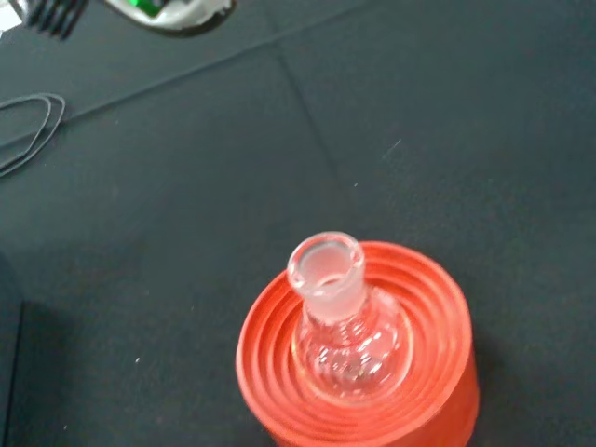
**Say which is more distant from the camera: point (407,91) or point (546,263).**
Point (407,91)

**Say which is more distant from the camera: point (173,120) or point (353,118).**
Point (173,120)

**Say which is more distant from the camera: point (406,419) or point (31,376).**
Point (31,376)

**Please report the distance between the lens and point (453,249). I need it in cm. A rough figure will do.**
31 cm

